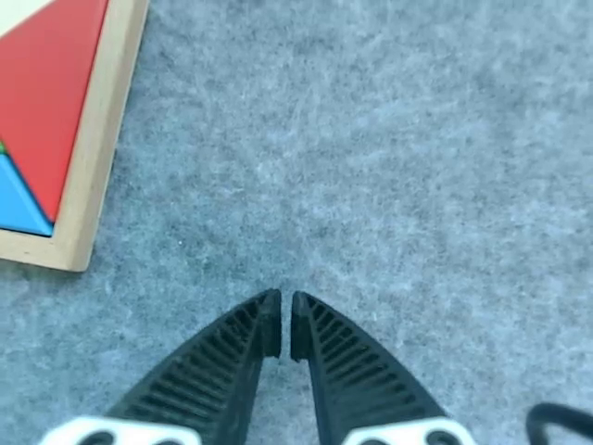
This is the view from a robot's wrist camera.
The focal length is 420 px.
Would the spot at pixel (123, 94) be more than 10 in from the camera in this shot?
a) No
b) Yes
a)
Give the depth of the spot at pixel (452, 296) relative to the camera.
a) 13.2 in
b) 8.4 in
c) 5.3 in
c)
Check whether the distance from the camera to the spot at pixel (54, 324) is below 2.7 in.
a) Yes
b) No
b)
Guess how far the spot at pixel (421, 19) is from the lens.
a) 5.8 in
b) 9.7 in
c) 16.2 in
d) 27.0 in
a)
